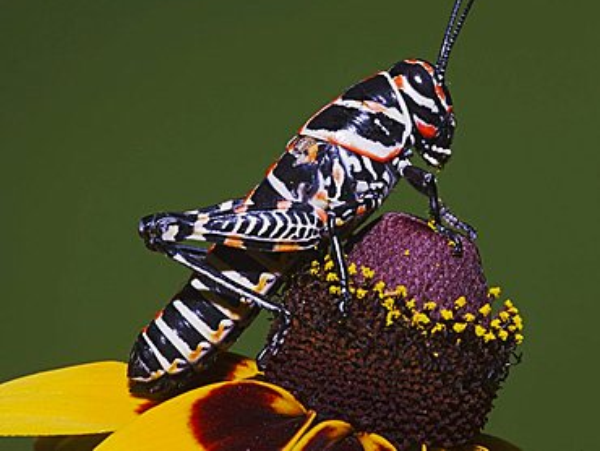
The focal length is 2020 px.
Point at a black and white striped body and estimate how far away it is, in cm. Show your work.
Location: (297, 213)
Edge pixels: (128, 369), (469, 5)
Size in pixels = √((469 - 128)² + (369 - 5)²) = 499 px
Actual size ≈ 3.0 cm
Distance from the camera = focal length × actual size / size in pixels = 2020 × 3.0 / 499 = 12.1 cm
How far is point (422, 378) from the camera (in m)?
0.122
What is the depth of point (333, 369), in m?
0.122
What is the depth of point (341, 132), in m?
0.123
